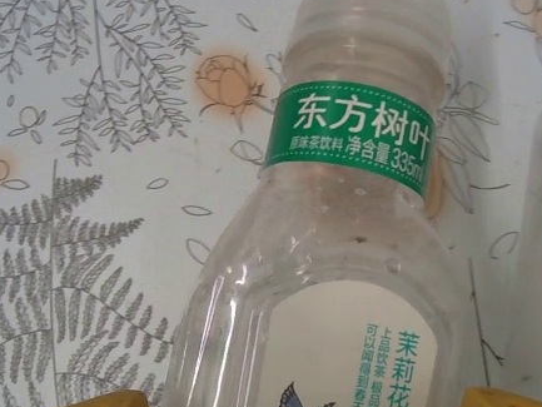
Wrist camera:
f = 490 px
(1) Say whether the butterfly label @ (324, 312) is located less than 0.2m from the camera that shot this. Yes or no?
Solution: yes
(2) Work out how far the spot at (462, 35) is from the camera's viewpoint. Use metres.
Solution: approx. 0.159m
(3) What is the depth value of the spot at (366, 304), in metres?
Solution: approx. 0.087m
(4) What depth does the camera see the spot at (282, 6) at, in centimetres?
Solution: approx. 16.7cm
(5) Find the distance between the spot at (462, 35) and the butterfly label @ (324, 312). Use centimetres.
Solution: approx. 11.6cm
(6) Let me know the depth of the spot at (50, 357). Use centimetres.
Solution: approx. 14.8cm
